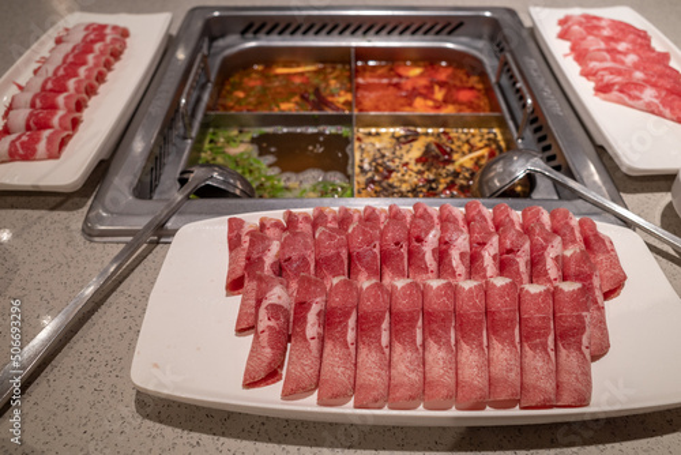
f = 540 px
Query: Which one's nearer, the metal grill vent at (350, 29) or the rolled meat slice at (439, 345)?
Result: The rolled meat slice is closest.
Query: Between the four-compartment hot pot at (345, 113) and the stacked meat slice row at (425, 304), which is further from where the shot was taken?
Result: Probably the four-compartment hot pot.
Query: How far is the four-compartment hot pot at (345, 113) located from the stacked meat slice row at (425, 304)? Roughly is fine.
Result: 27 cm or so.
